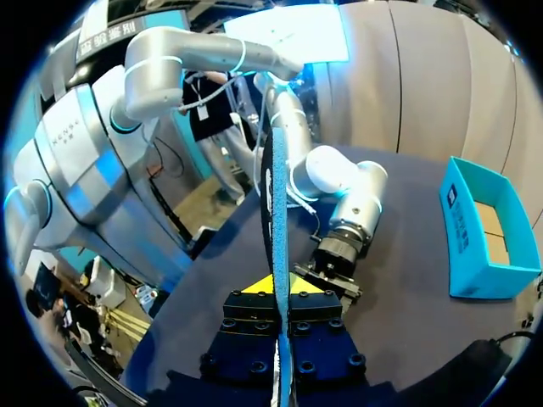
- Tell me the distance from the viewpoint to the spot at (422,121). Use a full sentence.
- The distance between the lens and the spot at (422,121) is 3.6 feet.
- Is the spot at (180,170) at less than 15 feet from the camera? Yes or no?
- yes
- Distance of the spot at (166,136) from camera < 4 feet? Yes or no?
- no
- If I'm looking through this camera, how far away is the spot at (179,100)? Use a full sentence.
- The picture puts the spot at (179,100) at a depth of 0.8 feet.
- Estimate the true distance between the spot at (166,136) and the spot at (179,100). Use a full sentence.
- The distance of the spot at (166,136) from the spot at (179,100) is about 6.8 feet.
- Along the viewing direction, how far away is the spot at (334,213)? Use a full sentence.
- The spot at (334,213) sits 1.1 feet from the camera.
